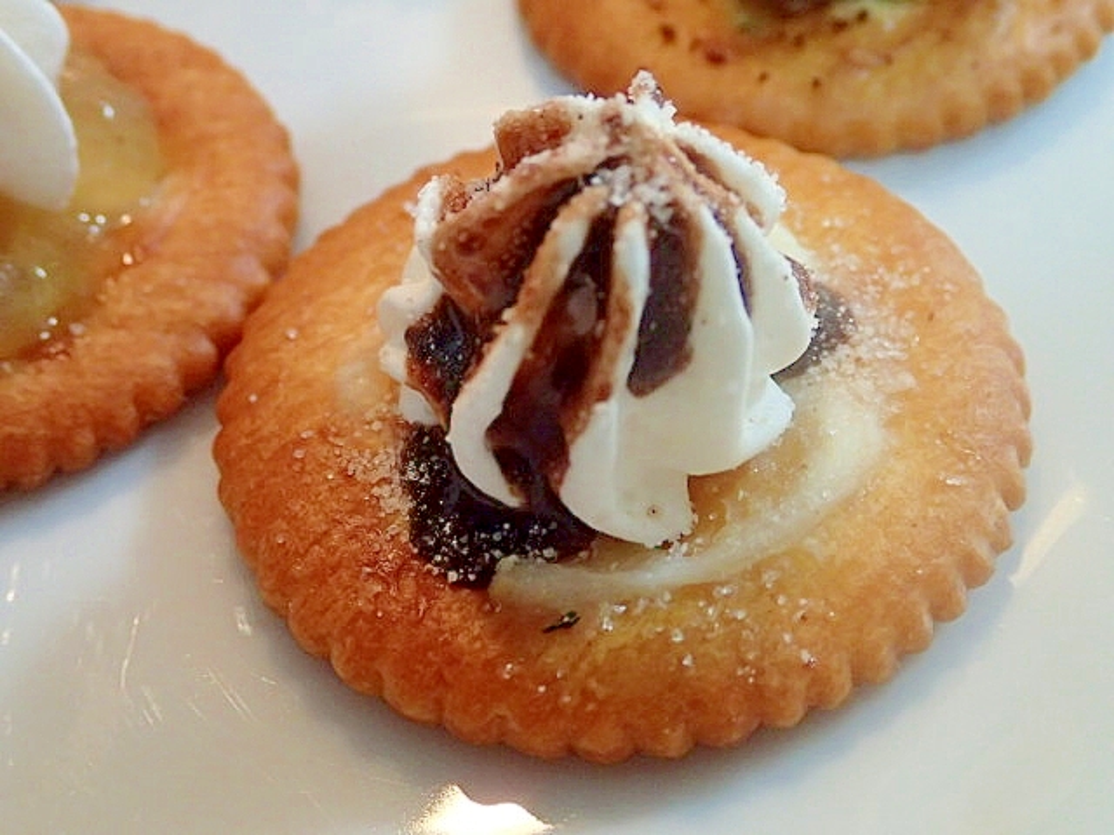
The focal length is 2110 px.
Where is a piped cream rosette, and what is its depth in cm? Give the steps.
Pixel: (641, 319)
Endpoints: (568, 100), (667, 585)
Apparent span = sqrt((667 - 568)**2 + (585 - 100)**2) = 495 px
Actual span ~ 2.8 cm
Depth = focal length * actual span / apparent span = 2110 * 2.8 / 495 = 11.9 cm
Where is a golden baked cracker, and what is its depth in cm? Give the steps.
Pixel: (674, 637)
Endpoints: (235, 533), (1022, 463)
Apparent span = sqrt((1022 - 235)**2 + (533 - 463)**2) = 790 px
Actual span ~ 4.7 cm
Depth = focal length * actual span / apparent span = 2110 * 4.7 / 790 = 12.6 cm
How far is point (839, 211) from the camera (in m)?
0.143
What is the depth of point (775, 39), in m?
0.158
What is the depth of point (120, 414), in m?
0.140
